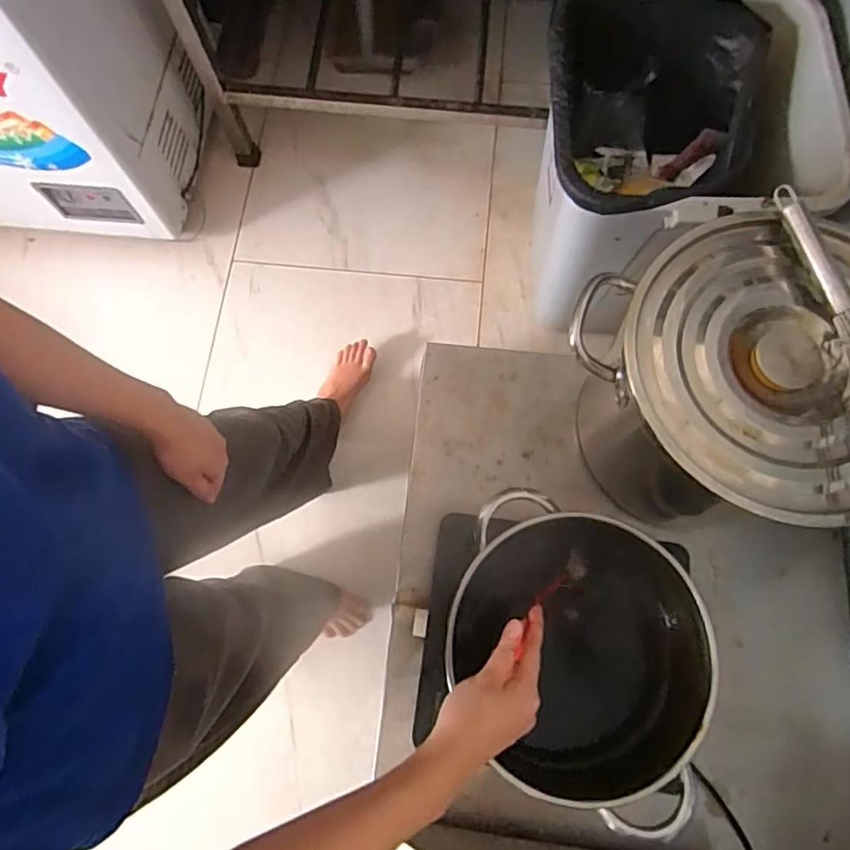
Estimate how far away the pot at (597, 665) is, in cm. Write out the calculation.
Edges: (614, 518), (616, 834)
Physical span ~ 34.6 cm
Apparent span = sqrt((616 - 614)**2 + (834 - 518)**2) = 316 px
Focal length ~ 580 px
Distance = focal length * physical span / apparent span = 580 * 34.6 / 316 = 63.5 cm
